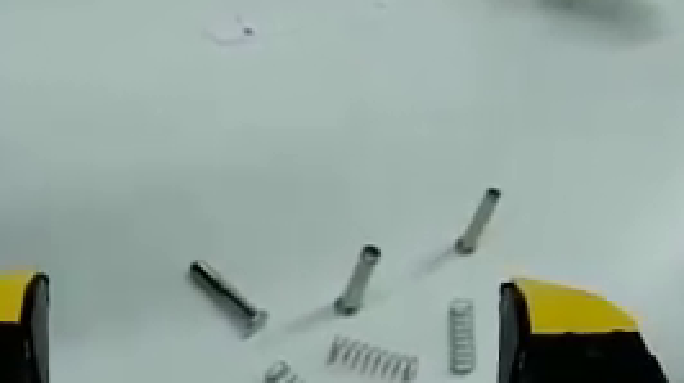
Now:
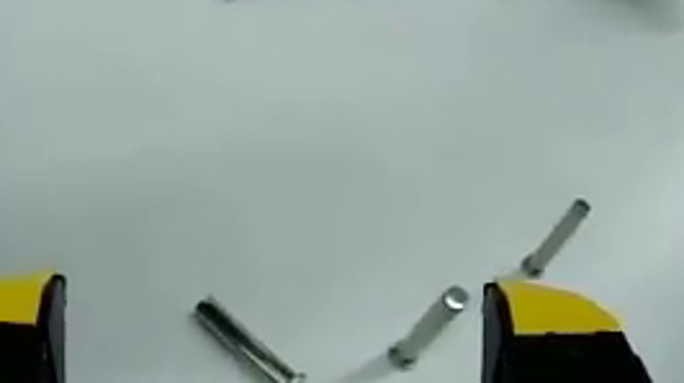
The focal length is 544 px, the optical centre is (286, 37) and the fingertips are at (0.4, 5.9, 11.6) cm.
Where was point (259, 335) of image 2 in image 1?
[236, 285]
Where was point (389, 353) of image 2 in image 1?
[336, 303]
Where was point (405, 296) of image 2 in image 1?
[348, 257]
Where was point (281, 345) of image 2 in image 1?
[252, 293]
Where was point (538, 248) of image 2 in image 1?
[467, 229]
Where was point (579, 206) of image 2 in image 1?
[492, 194]
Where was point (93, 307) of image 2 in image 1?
[113, 270]
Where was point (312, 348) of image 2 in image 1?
[276, 295]
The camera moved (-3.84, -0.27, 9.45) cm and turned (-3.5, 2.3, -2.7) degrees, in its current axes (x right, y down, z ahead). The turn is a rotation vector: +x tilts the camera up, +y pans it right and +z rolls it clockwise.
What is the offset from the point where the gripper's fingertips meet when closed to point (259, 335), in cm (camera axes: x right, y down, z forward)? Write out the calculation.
In image 1: (236, 285)
Lens distortion: too large to triangulate
Estimated depth ~ 22.3 cm
Right of the camera ~ -1.2 cm
Down from the camera ~ 13.6 cm
Offset = (right, down, depth) - fingertips = (-1.2, 13.6, 22.3) - (0.4, 5.9, 11.6) = (-1.6, 7.7, 10.7) cm
If I closed now, would that point be between the fingertips? no
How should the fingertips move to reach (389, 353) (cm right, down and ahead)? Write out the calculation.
In image 1: (336, 303)
Lens distortion: too large to triangulate
Estimated depth ~ 22.5 cm
Right of the camera ~ 4.9 cm
Down from the camera ~ 15.0 cm
Offset = (right, down, depth) - fingertips = (4.9, 15.0, 22.5) - (0.4, 5.9, 11.6) = (4.5, 9.1, 10.9) cm
If I closed now, would that point be between the fingertips? no
